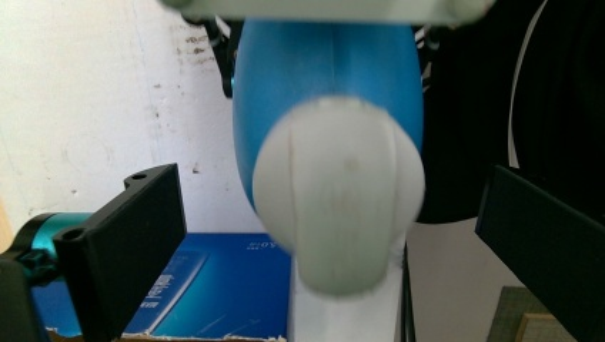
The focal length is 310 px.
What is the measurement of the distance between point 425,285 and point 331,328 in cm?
78.9

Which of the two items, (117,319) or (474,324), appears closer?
(117,319)

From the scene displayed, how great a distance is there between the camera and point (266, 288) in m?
0.288

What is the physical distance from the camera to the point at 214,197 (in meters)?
0.372

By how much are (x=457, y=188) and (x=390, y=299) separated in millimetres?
181

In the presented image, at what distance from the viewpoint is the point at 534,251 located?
0.256ft

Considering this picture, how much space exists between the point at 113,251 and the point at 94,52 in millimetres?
346

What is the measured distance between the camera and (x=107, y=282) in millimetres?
64

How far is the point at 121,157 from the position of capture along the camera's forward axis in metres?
0.357

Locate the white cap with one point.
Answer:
[338,194]

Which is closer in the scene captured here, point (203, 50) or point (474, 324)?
point (203, 50)

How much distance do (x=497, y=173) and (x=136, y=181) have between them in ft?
0.335

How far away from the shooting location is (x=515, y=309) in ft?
3.835

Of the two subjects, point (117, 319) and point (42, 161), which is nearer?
point (117, 319)

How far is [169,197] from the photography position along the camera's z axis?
90 millimetres

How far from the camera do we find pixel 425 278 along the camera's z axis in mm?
1083

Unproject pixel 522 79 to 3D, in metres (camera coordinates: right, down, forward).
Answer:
(0.244, -0.102, 0.340)

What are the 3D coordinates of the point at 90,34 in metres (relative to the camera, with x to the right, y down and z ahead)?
(-0.221, -0.142, 0.320)
